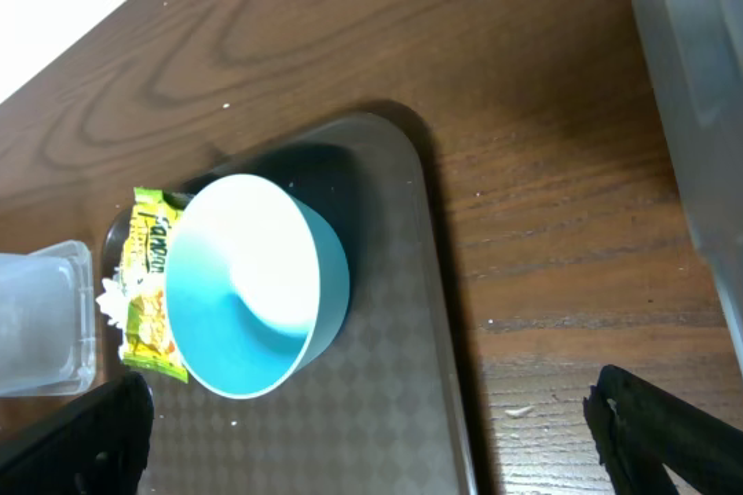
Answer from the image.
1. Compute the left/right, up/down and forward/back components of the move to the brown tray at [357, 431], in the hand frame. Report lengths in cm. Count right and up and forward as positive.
[-0.4, -12.6, +11.1]
